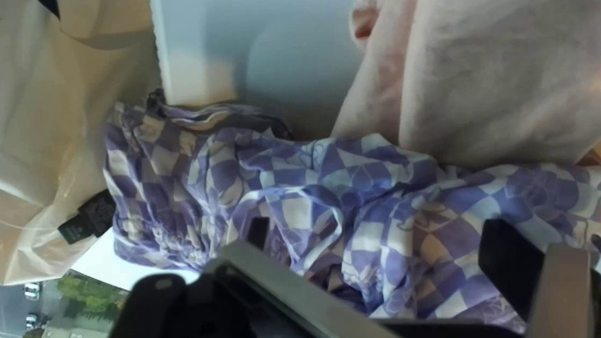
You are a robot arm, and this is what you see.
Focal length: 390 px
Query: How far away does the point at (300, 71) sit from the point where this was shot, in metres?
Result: 0.192
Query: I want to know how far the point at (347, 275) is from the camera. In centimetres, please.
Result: 16.7
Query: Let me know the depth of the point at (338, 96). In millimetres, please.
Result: 200
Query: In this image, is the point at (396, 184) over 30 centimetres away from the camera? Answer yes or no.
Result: no
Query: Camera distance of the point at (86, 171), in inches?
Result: 8.6
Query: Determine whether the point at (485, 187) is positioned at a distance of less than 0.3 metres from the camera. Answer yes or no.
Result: yes
